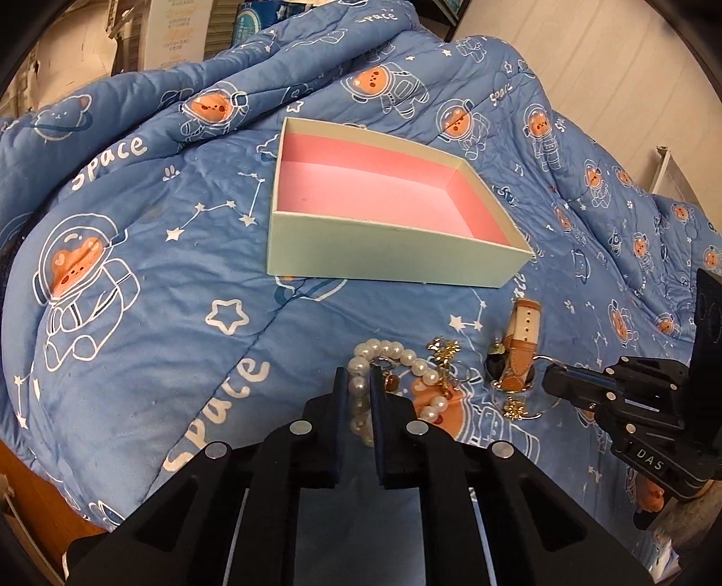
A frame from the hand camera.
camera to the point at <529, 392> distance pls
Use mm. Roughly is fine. 173mm.
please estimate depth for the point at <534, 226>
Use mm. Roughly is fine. 346mm.
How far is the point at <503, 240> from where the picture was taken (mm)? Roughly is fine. 223mm.
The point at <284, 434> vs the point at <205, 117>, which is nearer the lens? The point at <284, 434>.
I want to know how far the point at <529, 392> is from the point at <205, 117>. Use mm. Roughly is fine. 372mm.
